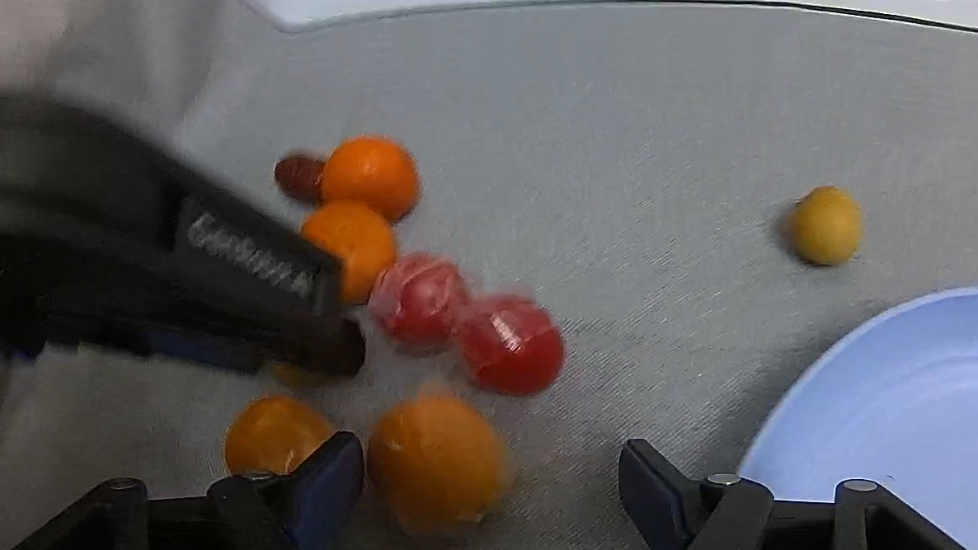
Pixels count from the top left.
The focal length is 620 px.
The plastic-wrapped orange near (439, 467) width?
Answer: It measures about 34mm.
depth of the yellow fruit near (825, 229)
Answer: Somewhere near 188mm.
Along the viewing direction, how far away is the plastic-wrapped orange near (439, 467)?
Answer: Roughly 150mm.
